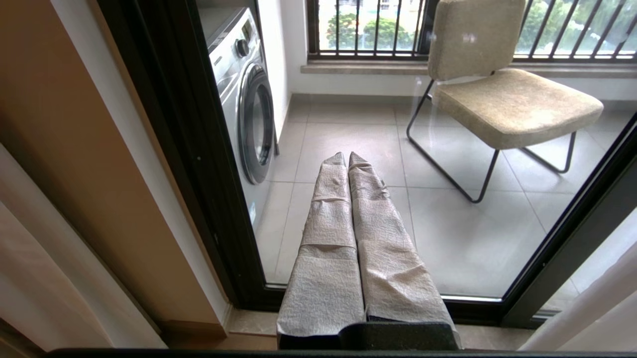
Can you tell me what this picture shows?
A gripper with pale, wrapped fingers points toward a tiled balcony area with a washing machine, a beige chair and a railed window with greenery beyond.
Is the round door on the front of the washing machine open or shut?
Shut
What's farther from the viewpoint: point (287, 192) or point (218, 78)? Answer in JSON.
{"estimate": "point (287, 192)"}
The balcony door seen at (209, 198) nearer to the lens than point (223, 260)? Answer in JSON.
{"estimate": true}
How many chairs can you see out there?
One chair
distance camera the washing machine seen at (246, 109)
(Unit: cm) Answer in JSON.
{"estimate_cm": 115.4}
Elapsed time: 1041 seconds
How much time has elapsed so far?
1041 seconds
